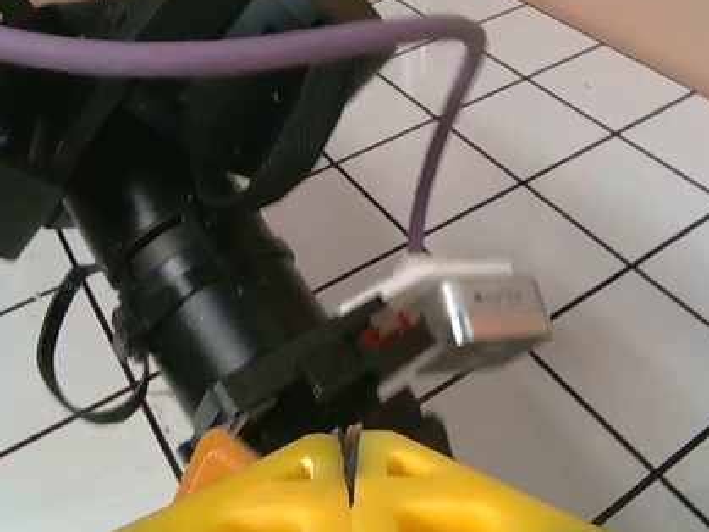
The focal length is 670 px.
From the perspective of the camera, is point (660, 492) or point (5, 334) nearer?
point (660, 492)

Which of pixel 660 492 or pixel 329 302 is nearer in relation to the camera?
pixel 660 492

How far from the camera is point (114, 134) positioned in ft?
0.689

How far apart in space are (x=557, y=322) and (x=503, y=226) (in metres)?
0.085

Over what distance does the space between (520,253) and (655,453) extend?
14.8 centimetres

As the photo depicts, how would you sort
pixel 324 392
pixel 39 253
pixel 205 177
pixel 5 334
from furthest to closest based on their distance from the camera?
pixel 39 253
pixel 5 334
pixel 205 177
pixel 324 392

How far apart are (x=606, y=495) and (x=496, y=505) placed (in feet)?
0.982

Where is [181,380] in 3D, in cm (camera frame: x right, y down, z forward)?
(-5.2, 3.4, 20.3)

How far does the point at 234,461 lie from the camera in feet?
0.536

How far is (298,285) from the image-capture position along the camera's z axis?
217 mm

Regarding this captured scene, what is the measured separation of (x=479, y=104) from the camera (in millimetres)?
559

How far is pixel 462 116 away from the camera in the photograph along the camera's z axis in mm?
549

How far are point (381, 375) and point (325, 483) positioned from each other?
0.114 meters

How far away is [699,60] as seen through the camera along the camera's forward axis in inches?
21.70

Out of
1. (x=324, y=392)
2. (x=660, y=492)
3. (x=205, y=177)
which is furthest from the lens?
(x=660, y=492)

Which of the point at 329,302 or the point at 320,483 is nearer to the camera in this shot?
the point at 320,483

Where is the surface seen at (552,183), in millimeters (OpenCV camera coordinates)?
(145, -60, 490)

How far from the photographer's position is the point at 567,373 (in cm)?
38.2

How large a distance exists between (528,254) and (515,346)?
0.666 ft

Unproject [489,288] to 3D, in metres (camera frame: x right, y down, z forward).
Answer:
(0.048, 0.008, 0.242)

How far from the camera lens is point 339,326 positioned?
188mm

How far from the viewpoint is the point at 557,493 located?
0.338 metres

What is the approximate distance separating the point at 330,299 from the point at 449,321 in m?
0.197
